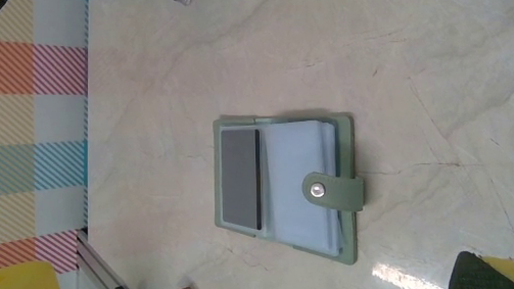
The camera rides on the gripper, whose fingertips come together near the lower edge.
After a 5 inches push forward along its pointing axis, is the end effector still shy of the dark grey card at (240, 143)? Yes
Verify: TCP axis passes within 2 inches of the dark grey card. No
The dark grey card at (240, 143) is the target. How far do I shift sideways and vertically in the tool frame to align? Left: 0.5 inches, then down: 3.8 inches
